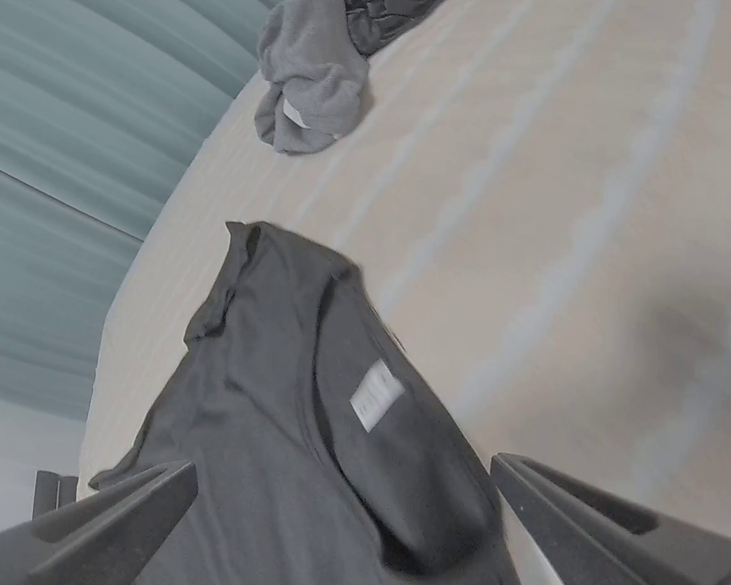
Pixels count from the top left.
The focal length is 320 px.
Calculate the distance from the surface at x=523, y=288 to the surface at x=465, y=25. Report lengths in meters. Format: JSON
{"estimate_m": 0.28}
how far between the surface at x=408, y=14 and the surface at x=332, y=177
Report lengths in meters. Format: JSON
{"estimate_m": 0.24}
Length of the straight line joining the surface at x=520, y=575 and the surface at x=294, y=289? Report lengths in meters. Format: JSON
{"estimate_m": 0.22}
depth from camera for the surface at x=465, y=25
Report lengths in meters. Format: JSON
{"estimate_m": 0.25}
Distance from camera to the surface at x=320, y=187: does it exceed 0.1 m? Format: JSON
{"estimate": true}
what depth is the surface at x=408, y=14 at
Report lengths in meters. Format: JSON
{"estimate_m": 0.31}
